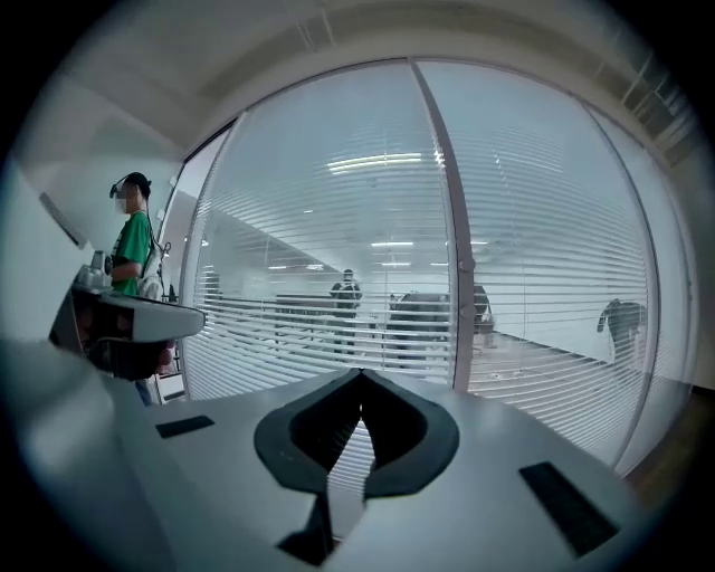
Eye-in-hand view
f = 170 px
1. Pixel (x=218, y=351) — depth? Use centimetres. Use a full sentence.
Pixel (x=218, y=351) has a depth from the camera of 43.8 cm.
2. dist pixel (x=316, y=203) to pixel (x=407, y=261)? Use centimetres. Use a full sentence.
A string stretched from pixel (x=316, y=203) to pixel (x=407, y=261) would measure 26.9 cm.
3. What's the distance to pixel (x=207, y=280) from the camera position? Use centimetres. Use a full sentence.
Pixel (x=207, y=280) has a depth from the camera of 48.5 cm.
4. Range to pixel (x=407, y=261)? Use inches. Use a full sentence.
In camera coordinates, pixel (x=407, y=261) has a depth of 13.1 in.
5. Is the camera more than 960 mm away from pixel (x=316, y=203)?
No.
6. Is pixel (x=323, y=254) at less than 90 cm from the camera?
Yes.
